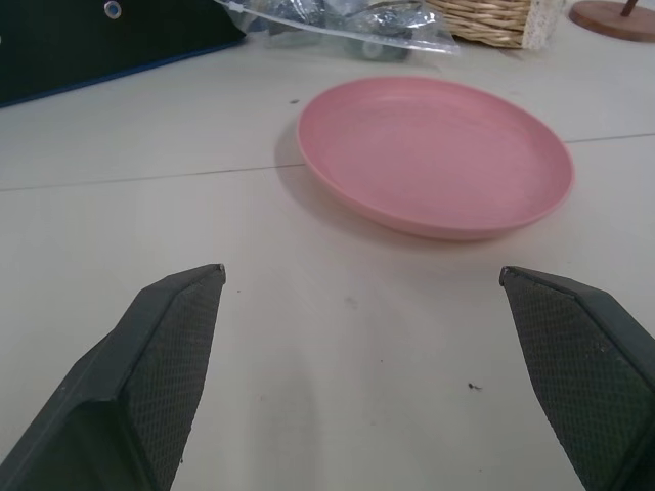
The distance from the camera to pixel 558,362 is 3.1 inches.
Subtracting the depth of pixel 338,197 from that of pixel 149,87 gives 5.1 inches.
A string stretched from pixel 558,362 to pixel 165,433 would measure 3.0 inches.
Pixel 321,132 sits 11.8 inches from the camera.
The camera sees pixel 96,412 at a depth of 2.2 inches.
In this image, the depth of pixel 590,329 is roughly 2.8 inches.
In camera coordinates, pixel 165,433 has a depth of 2.7 inches.
